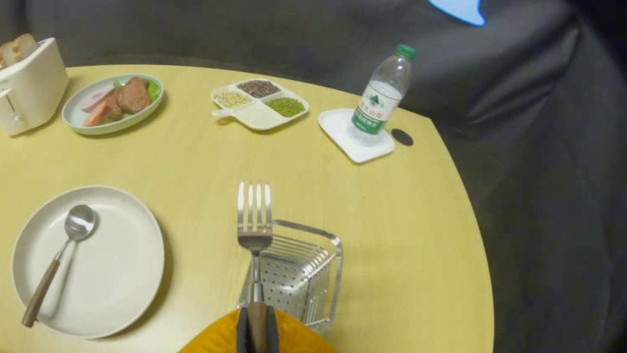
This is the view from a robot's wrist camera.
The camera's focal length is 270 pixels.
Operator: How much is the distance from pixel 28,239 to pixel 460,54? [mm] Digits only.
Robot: 988
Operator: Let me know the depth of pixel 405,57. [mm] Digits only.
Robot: 401
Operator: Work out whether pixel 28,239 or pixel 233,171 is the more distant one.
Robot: pixel 233,171
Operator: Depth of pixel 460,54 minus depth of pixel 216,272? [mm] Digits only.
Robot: 315
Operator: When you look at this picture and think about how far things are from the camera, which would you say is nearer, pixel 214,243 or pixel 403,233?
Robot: pixel 214,243
